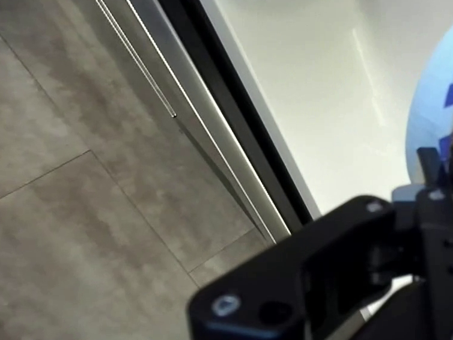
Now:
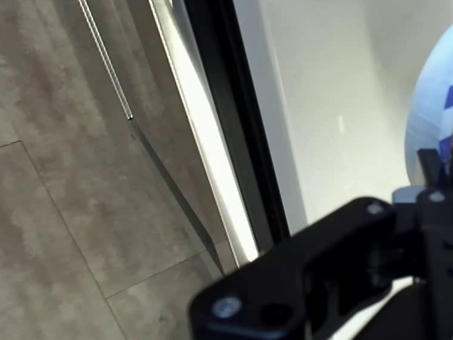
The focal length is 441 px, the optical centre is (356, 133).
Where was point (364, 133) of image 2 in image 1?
[340, 110]
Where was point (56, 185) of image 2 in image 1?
[127, 183]
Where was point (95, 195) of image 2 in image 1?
[161, 186]
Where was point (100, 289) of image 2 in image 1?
[181, 265]
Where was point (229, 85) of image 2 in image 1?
[226, 91]
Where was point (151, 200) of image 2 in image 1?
[208, 184]
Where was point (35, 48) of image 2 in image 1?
[84, 69]
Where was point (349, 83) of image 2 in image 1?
[318, 74]
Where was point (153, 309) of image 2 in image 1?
hidden
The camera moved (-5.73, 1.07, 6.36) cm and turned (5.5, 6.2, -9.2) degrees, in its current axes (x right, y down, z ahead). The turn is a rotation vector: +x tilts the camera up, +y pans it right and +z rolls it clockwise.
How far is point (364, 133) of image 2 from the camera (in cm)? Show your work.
Same point in image 1: (340, 110)
Lens distortion: small
Corrected for the turn = (340, 110) rotated by (-5.5, -6.2, 9.2) degrees = (293, 146)
Disparity in x = 293 - 364 = -71 px
Pixels from centre = 293 - 356 = -63 px
Depth = (focal length · move right - pixels from centre · move ahead) / disparity = (441 · (-5.73) - (-63) · 6.36) / (-71) = (-2526.93 - (-400.68)) / (-71) = -2126.25 / (-71) = 29.9 cm
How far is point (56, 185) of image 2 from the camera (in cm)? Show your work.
Same point in image 1: (127, 183)
Lens distortion: small
Corrected for the turn = (127, 183) rotated by (-5.5, -6.2, 9.2) degrees = (50, 187)
Disparity in x = 50 - 56 = -6 px, too small to triangulate
Estimated depth ≈ 99.0 cm
